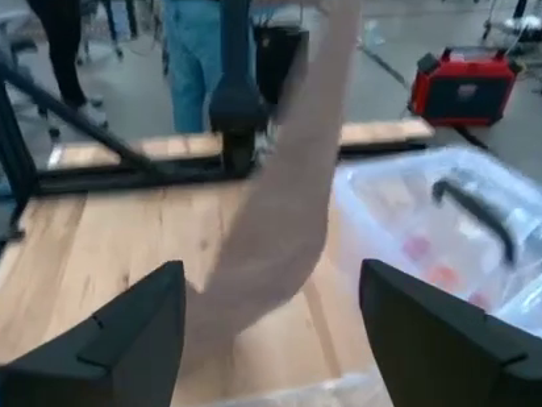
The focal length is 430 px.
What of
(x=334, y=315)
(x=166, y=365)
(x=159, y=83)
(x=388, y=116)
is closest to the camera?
(x=166, y=365)

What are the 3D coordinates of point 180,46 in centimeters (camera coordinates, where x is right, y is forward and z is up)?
(-37.2, 172.6, 64.2)

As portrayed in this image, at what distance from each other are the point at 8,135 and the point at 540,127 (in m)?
2.867

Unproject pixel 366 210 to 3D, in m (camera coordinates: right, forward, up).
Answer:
(0.090, 0.418, -0.007)

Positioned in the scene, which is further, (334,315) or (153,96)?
(153,96)

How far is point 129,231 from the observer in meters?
0.618

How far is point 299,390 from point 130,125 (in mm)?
2332

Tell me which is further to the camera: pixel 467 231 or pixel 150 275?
pixel 467 231

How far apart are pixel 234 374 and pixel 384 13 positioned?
15.899ft

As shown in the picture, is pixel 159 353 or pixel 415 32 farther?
pixel 415 32

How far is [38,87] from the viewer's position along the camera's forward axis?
595mm

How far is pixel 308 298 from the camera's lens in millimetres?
519

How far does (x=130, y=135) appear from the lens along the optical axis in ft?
7.846

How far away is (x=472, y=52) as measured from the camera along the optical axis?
8.301 ft

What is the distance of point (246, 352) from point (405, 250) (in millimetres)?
200

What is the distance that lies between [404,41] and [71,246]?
388.0 centimetres

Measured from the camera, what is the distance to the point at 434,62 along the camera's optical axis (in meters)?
2.430

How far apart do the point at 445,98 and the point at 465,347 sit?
2646mm

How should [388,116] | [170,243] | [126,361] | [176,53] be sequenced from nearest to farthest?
[126,361], [170,243], [176,53], [388,116]

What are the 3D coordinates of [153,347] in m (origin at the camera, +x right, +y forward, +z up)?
(-0.021, 0.073, -0.025)

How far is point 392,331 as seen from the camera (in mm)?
90

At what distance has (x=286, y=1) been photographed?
6.267ft

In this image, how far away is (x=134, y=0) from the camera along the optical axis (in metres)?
2.080
